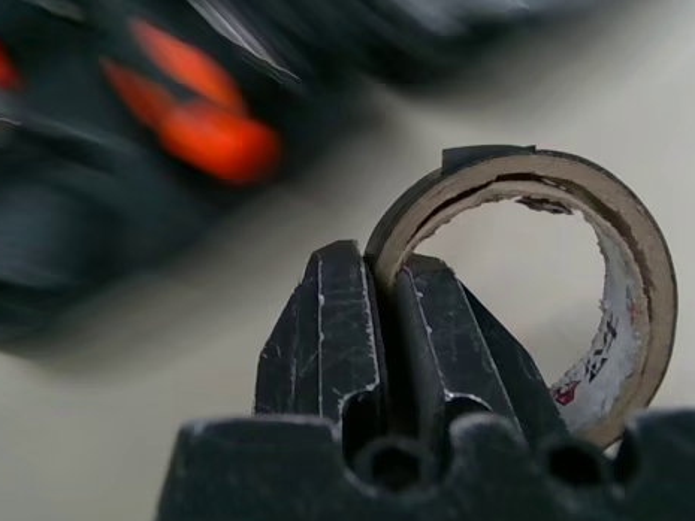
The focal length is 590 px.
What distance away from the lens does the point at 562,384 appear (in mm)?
124

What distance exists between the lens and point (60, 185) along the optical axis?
159 mm

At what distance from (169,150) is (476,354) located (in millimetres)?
123

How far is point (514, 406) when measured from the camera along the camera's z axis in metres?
0.07

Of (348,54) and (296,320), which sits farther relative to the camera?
(348,54)

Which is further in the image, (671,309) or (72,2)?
(72,2)

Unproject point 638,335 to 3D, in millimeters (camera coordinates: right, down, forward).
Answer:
(51, 13, 104)

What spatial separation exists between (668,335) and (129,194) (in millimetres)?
128

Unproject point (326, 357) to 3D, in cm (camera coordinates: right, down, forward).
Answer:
(-0.2, 1.1, 6.8)

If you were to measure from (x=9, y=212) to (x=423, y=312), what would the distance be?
0.13 m

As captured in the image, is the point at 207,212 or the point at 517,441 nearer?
the point at 517,441

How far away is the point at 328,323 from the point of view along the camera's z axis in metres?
0.07

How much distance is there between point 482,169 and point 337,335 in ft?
0.12

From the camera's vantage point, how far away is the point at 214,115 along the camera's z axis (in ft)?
0.54

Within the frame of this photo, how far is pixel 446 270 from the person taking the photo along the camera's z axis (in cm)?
9.0

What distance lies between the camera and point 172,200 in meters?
0.15

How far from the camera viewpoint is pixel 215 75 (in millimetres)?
173
